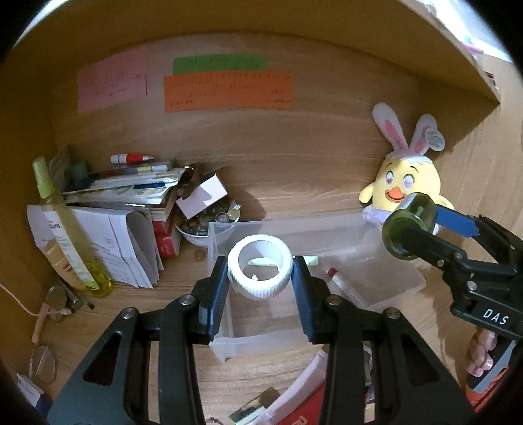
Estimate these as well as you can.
How much is the width of the white tape roll at (251, 247)?
a) 4 cm b) 10 cm c) 6 cm d) 2 cm
a
Where along the depth axis is the white tape roll at (251, 247), counting from the camera?
a) 4 cm b) 8 cm c) 12 cm d) 5 cm
c
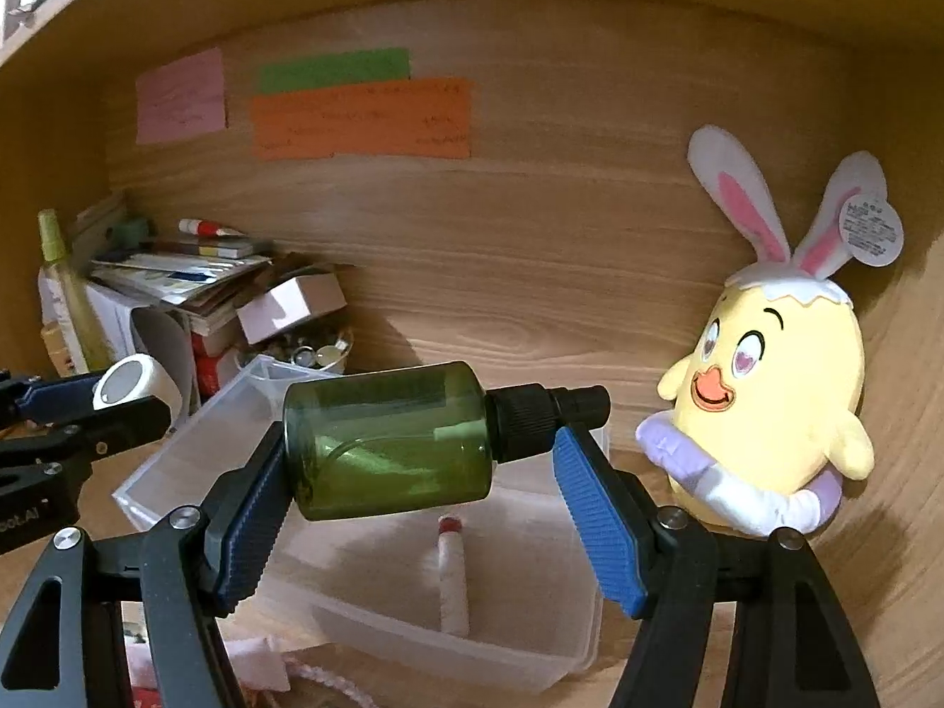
How much is the width of the green bottle at (403, 440)?
a) 2 cm b) 12 cm c) 4 cm d) 7 cm
c
Where along the depth axis is the white tape roll at (136, 376), counting from the camera?
a) 17 cm b) 6 cm c) 4 cm d) 10 cm
a
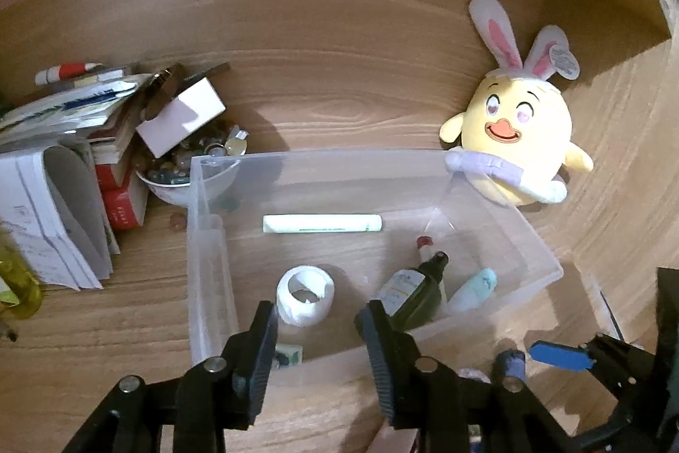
How much is the width of the tape roll?
a) 4 cm b) 2 cm
a
Where along the depth axis is the tape roll, counting from the camera?
a) 19 cm b) 28 cm
a
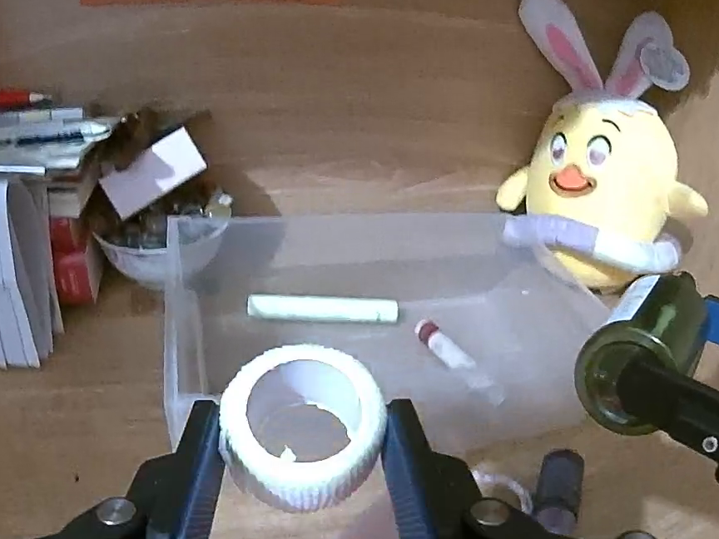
Where along the depth axis is the tape roll, counting from the camera?
a) 19 cm b) 42 cm c) 28 cm d) 12 cm
d
